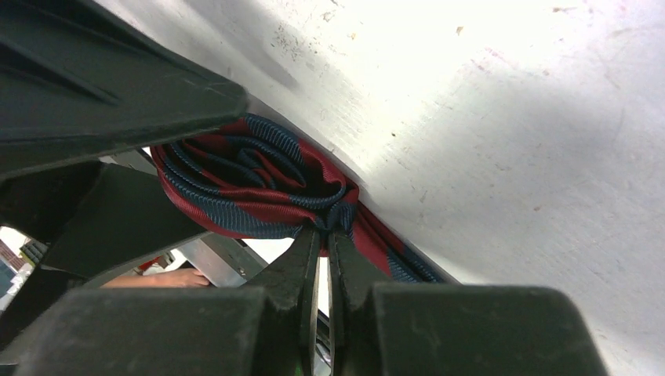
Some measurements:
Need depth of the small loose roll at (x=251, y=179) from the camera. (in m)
about 0.145 meters
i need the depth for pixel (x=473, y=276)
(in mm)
about 129 millimeters
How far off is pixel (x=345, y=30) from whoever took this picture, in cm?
about 9.0 centimeters
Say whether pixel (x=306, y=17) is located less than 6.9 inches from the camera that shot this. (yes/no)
yes
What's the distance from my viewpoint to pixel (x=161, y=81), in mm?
about 98 millimeters
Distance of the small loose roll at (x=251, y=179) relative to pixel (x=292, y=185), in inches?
about 0.7 inches
